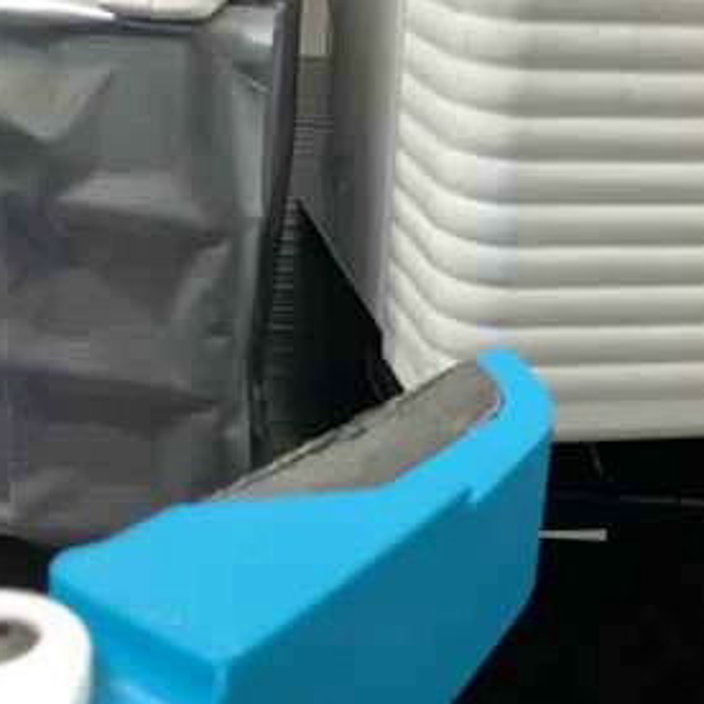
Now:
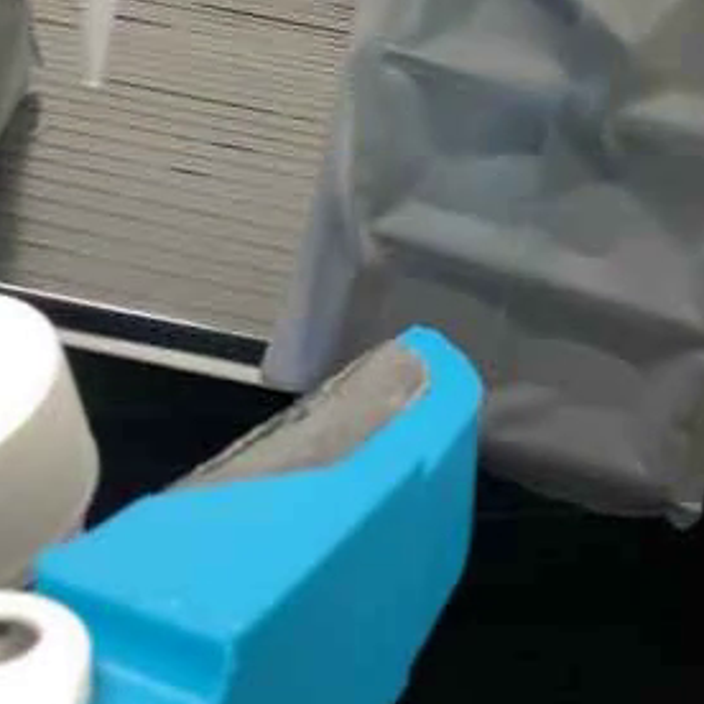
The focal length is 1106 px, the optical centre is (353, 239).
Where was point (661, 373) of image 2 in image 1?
[169, 439]
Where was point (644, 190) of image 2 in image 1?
[102, 270]
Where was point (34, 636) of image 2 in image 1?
on the gripper
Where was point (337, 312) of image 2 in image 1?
out of view
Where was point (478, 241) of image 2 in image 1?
out of view
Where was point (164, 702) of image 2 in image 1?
on the gripper
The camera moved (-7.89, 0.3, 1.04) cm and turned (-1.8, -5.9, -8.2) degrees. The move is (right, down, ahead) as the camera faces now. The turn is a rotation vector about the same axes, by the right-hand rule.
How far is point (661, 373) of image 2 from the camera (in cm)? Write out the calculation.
In image 1: (169, 439)
Lens distortion: small
Without the rotation = (169, 439) rotated by (1.8, 5.9, 8.2) degrees = (261, 381)
Shift in x = 261 - 661 = -400 px
Pixels from centre = 261 - 353 = -92 px
Depth = (focal length * move right - pixels from centre * move ahead) / shift = (1106 * (-7.89) - (-92) * 1.04) / (-400) = (-8726.34 - (-95.68)) / (-400) = -8630.66 / (-400) = 21.6 cm
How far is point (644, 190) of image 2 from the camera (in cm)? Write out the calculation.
In image 1: (102, 270)
Lens distortion: small
Without the rotation = (102, 270) rotated by (1.8, 5.9, 8.2) degrees = (220, 208)
Shift in x = 220 - 644 = -424 px
Pixels from centre = 220 - 353 = -133 px
Depth = (focal length * move right - pixels from centre * move ahead) / shift = (1106 * (-7.89) - (-133) * 1.04) / (-424) = (-8726.34 - (-138.32)) / (-424) = -8588.02 / (-424) = 20.3 cm
